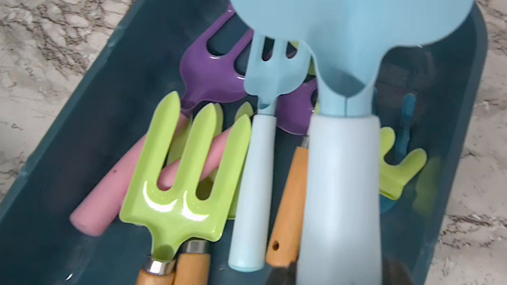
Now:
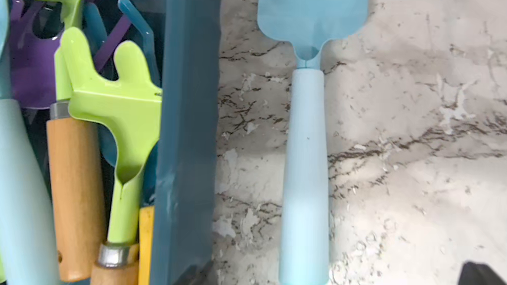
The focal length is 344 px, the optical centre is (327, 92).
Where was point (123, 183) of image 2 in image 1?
hidden
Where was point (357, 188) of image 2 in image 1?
[469, 245]
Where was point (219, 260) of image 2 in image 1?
hidden
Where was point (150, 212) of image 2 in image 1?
hidden
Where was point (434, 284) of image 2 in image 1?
out of view
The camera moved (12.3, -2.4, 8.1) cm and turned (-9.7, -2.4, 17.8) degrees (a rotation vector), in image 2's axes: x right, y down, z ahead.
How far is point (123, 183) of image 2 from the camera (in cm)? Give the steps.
In image 1: hidden, so can't triangulate
Depth by eye ≈ 17.6 cm
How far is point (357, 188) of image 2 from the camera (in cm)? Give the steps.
In image 1: (469, 245)
Lens distortion: small, but non-square pixels can throw off triangulation
Depth by eye ≈ 18.6 cm
